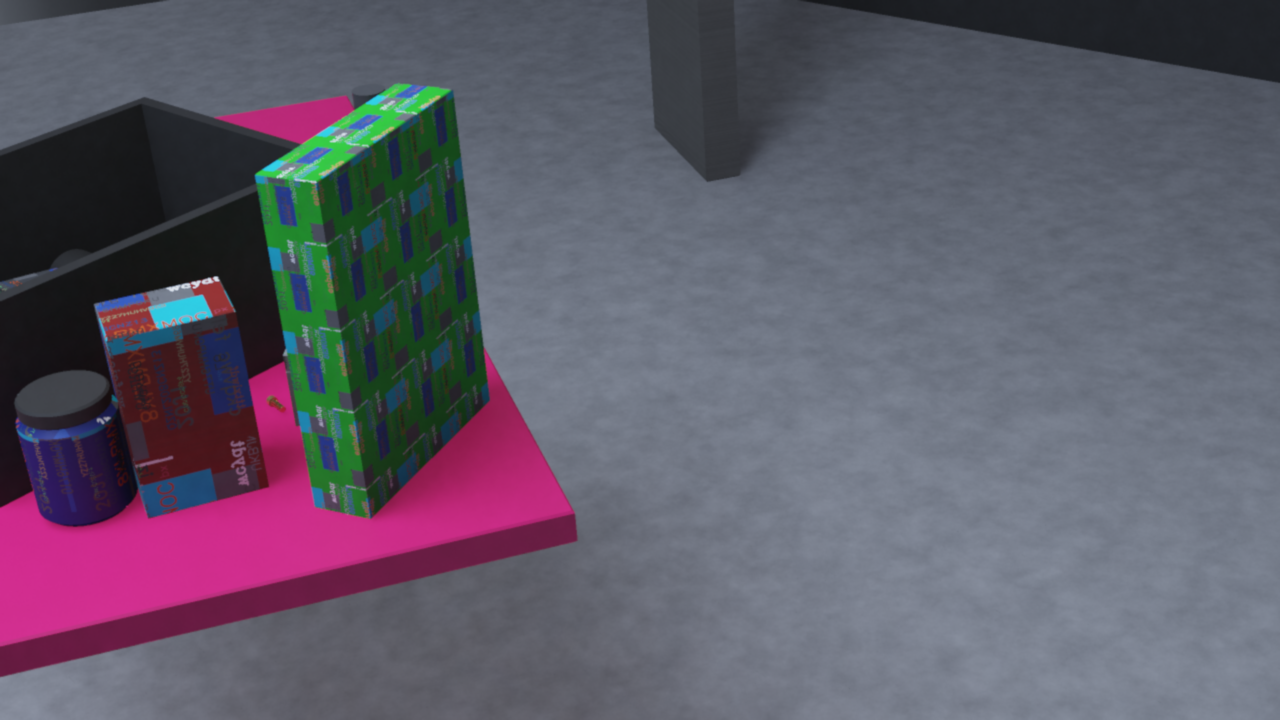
Could you estimate how far the box at pixel (183, 395) is from the camera? Measure in m. Reply in plain English.
Answer:
The box at pixel (183, 395) sits about 1.38m away.
Could you estimate how far the jar at pixel (75, 448) is from the camera? Measure in m. Reply in plain English.
Answer:
The jar at pixel (75, 448) sits about 1.38m away.
Could you estimate how far the spot at pixel (327, 352) is from the camera? Measure in m. Reply in plain English.
Answer:
The spot at pixel (327, 352) sits about 1.33m away.
Could you estimate how far the spot at pixel (968, 507) is from the camera? Measure in m. Reply in plain English.
Answer:
The spot at pixel (968, 507) sits about 2.95m away.
Could you estimate how far the spot at pixel (988, 475) is from the camera? Measure in m. Reply in plain English.
Answer:
The spot at pixel (988, 475) sits about 3.03m away.
